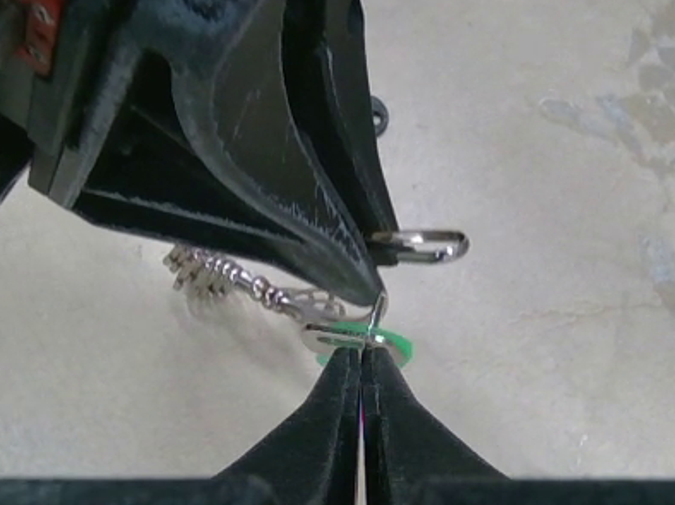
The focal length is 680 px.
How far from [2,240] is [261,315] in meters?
0.114

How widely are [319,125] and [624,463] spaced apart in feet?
0.601

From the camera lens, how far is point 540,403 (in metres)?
0.250

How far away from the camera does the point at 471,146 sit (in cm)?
29.5

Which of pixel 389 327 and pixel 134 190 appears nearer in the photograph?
pixel 134 190

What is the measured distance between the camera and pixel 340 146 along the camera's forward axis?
0.141m

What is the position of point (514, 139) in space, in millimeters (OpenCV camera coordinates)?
(78, -49, 296)

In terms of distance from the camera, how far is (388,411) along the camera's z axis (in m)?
0.102

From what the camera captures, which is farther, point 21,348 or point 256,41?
point 21,348

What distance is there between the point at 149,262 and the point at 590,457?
188mm

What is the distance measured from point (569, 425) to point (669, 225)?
0.321 ft

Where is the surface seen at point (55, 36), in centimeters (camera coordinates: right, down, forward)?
(-3.0, -2.3, 7.3)

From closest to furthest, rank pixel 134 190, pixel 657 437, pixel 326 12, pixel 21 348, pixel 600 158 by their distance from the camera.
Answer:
pixel 326 12, pixel 134 190, pixel 657 437, pixel 21 348, pixel 600 158

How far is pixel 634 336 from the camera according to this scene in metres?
0.259

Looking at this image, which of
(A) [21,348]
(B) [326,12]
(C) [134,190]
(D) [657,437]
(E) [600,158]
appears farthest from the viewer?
(E) [600,158]

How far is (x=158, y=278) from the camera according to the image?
0.902ft

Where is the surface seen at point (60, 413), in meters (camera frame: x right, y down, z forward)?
(-0.104, 0.061, 0.255)

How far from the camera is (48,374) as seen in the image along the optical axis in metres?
0.261

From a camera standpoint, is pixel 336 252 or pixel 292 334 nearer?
pixel 336 252

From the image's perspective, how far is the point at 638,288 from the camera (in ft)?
0.876

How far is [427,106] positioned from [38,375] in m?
0.197

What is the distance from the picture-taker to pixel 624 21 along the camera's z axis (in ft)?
1.048
